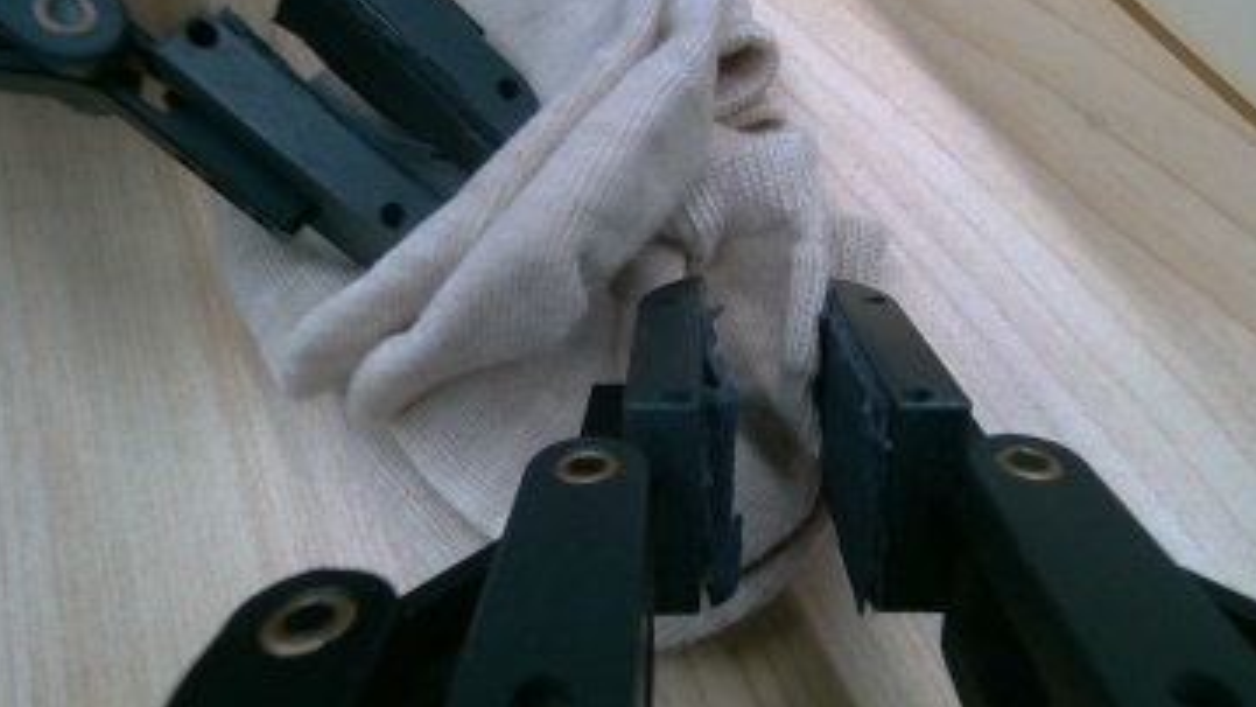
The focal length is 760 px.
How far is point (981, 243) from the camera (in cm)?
12.5
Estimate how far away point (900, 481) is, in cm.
6.6
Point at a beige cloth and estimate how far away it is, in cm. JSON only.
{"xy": [652, 187], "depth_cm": 8.7}
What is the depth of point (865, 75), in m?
0.14
